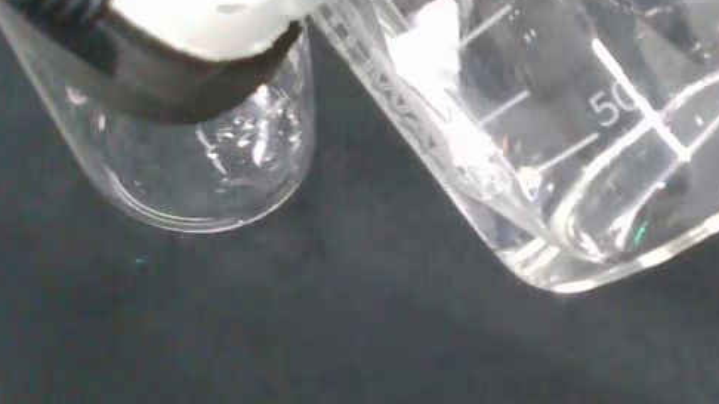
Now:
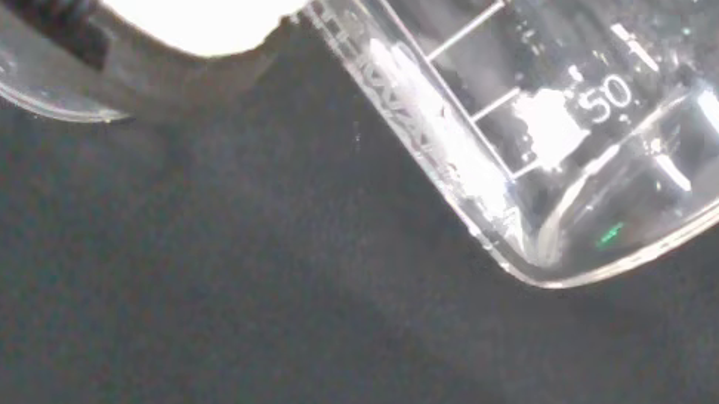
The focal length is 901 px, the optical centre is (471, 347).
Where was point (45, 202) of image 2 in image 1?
[199, 307]
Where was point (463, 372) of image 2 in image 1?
[649, 394]
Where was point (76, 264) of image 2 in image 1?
[233, 357]
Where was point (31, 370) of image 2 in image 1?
out of view
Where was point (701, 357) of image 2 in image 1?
out of view
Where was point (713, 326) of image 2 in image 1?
out of view
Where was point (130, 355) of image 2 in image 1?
out of view
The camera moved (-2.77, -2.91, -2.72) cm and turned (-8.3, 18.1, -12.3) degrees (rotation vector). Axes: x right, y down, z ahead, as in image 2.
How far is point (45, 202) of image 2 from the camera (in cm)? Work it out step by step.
In image 1: (199, 307)
Lens distortion: small
Corrected for the turn = (199, 307) rotated by (8.3, -18.1, 12.3) degrees = (-133, 53)
Shift in x = -133 - 45 = -178 px
Pixels from centre = -133 - 471 = -604 px
Depth = (focal length * move right - pixels from centre * move ahead) / shift = (901 * (-2.77) - (-604) * (-2.72)) / (-178) = (-2495.77 - 1642.88) / (-178) = -4138.65 / (-178) = 23.3 cm
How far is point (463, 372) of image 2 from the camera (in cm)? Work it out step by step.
In image 1: (649, 394)
Lens distortion: small
Corrected for the turn = (649, 394) rotated by (8.3, -18.1, 12.3) degrees = (363, 269)
Shift in y = 269 - 372 = -103 px
Pixels from centre = 269 - 347 = -78 px
Depth = (focal length * move down - pixels from centre * move ahead) / shift = (901 * (-2.91) - (-78) * (-2.72)) / (-103) = (-2621.91 - 212.16) / (-103) = -2834.07 / (-103) = 27.5 cm
